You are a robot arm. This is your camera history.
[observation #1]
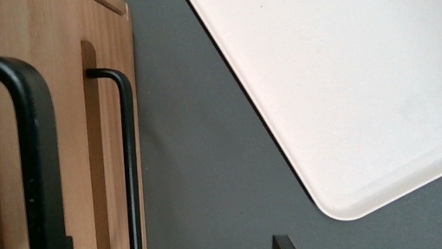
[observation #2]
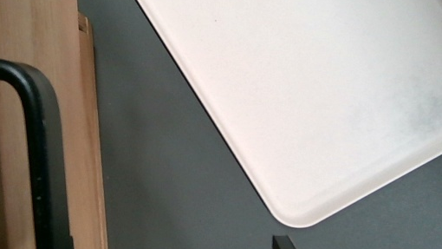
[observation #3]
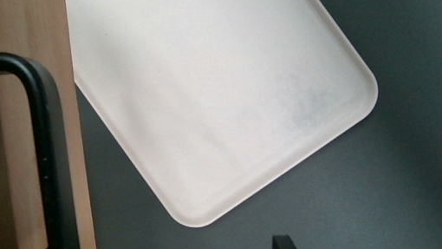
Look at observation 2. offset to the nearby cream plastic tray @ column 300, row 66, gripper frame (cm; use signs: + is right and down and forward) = [12.5, -9.1, 21.7]
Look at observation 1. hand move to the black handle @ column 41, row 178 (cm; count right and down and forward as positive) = [-3.9, -4.2, -4.1]
